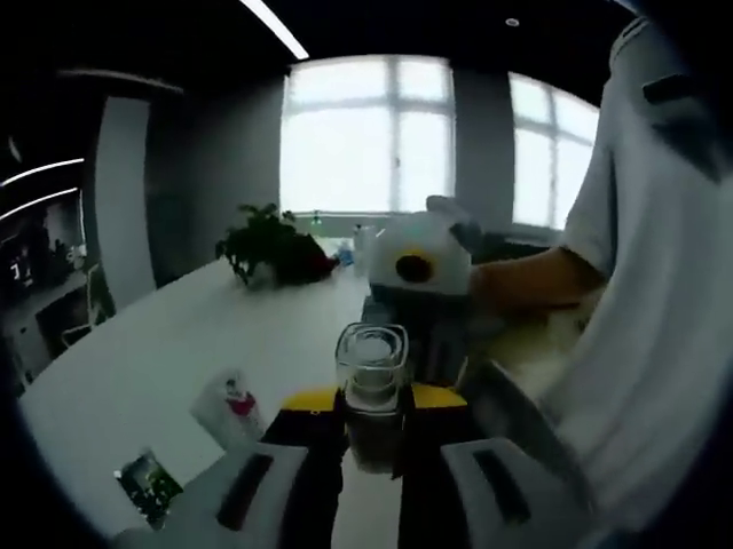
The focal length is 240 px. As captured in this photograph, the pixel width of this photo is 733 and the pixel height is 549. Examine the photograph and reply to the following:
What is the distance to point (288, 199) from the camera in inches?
94.08

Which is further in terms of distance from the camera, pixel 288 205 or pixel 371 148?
pixel 288 205

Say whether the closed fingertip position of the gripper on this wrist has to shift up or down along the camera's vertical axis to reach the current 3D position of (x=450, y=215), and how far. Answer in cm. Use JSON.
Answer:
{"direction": "up", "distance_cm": 9.4}

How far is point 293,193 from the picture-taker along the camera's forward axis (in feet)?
7.768

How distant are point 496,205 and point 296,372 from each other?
8.000ft

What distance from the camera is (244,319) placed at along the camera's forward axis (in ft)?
2.317

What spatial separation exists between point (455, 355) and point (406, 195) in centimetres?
233.8

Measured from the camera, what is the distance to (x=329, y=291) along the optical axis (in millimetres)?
950

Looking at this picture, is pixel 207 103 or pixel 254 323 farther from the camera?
pixel 207 103

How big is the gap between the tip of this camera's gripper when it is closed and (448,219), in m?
0.117

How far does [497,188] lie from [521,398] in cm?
246.9

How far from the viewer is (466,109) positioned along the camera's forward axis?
1.897 m

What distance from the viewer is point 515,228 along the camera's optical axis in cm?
228.0

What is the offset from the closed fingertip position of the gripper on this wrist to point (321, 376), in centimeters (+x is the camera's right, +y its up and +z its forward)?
(-10.9, -17.6, 37.2)

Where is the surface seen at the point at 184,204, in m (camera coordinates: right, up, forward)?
(-2.456, 0.927, 2.401)

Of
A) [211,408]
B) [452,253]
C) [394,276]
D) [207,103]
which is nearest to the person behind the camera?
[452,253]

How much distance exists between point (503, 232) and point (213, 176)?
3.383 meters

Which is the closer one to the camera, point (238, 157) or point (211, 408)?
point (211, 408)

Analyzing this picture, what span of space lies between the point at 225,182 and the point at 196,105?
1.341 meters

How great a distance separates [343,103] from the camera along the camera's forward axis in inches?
79.59

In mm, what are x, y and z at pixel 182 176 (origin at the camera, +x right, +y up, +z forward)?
(-2485, 1288, 2279)

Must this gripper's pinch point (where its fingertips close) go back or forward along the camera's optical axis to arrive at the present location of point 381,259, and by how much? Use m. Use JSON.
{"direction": "forward", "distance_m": 0.045}

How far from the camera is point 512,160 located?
2.033m

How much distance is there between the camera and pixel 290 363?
53.5 centimetres

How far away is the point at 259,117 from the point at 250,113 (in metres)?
0.151

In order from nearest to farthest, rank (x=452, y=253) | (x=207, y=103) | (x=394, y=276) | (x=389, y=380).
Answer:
(x=389, y=380) < (x=452, y=253) < (x=394, y=276) < (x=207, y=103)

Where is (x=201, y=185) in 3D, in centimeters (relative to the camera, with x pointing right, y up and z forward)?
(-212.1, 110.3, 232.5)
